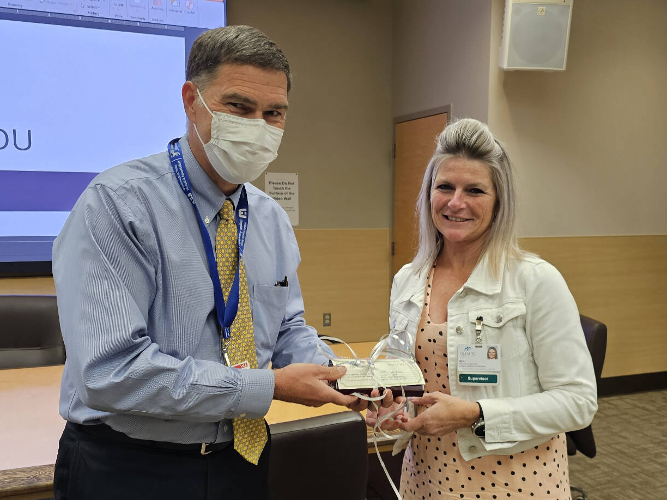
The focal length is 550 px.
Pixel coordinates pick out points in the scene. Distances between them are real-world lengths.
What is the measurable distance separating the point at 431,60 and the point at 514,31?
100 centimetres

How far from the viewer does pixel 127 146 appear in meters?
3.85

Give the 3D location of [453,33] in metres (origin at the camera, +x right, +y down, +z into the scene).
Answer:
(0.98, -1.77, 4.51)

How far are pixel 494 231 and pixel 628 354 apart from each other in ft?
12.7

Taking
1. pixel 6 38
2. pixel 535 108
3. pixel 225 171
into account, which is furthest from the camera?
pixel 535 108

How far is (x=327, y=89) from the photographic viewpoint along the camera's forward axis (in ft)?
17.0

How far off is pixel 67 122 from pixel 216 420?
3.26 meters

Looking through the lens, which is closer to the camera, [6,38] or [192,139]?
[192,139]

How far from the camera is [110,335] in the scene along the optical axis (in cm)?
104

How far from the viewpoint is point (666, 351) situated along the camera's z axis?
4.88 m

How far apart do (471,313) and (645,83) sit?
4119 mm

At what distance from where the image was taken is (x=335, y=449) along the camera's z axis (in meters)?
1.32

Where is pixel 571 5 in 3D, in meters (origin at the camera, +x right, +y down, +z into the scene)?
(1.68, -1.73, 3.91)

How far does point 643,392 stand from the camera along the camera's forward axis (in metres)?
4.79

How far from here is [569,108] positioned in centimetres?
438

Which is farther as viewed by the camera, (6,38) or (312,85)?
(312,85)

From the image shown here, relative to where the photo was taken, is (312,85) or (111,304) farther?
(312,85)

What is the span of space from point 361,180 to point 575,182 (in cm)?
195

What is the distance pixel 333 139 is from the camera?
5.27 m

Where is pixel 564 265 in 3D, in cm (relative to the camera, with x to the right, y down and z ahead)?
(189, 13, 452)

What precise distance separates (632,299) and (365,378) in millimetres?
4226

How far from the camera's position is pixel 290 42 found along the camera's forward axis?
4.97 m

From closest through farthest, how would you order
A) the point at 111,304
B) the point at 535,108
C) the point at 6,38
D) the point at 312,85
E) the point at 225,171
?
the point at 111,304, the point at 225,171, the point at 6,38, the point at 535,108, the point at 312,85
